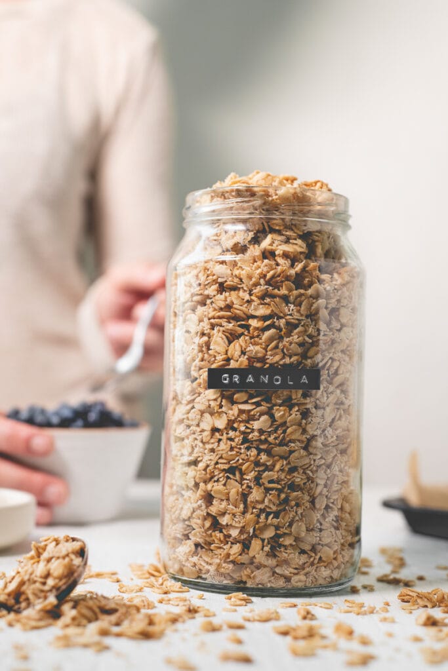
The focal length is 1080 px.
From where the picture was taken, the white ceramic bowl at pixel (92, 470) is about 67.7 cm away.
